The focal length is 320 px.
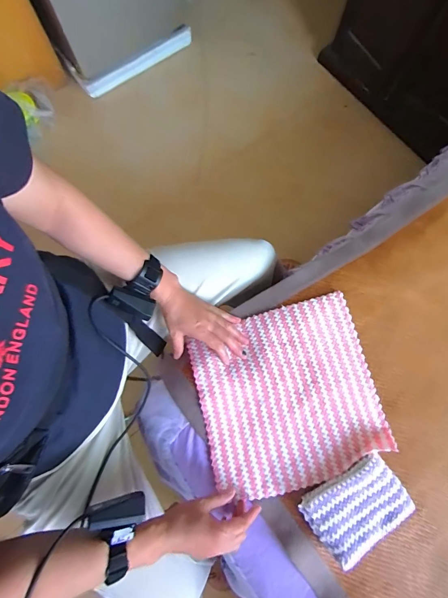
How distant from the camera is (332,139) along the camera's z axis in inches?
50.57

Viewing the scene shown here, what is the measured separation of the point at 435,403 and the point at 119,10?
157.9cm

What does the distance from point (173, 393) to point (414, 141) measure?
1.370 meters

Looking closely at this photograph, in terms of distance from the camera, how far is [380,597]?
48.0cm

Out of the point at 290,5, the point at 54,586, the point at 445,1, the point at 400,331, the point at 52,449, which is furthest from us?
the point at 290,5

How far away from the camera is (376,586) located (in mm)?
483

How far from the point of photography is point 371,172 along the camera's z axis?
1.230 meters

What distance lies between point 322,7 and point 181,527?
1.783m

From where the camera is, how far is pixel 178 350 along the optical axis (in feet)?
1.879

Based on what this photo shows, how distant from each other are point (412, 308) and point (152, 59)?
1.401 metres

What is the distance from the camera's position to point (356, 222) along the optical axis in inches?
30.99

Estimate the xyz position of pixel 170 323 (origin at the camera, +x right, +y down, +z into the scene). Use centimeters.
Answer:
(-9.0, 4.2, 55.0)

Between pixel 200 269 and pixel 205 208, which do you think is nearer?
pixel 200 269

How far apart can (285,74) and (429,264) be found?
1.134m

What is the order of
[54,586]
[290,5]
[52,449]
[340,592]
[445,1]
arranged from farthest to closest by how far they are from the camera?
[290,5] → [445,1] → [340,592] → [52,449] → [54,586]

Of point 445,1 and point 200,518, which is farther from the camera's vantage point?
point 445,1

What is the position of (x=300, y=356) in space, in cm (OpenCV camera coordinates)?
(13.5, 10.2, 57.4)

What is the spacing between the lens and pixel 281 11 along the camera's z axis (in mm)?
1374

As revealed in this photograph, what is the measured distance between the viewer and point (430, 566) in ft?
1.616

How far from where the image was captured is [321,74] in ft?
4.386

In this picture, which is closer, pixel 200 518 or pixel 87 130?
pixel 200 518

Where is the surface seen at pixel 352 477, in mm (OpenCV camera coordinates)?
(195, 270, 490)

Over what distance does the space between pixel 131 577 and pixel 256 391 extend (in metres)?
0.383
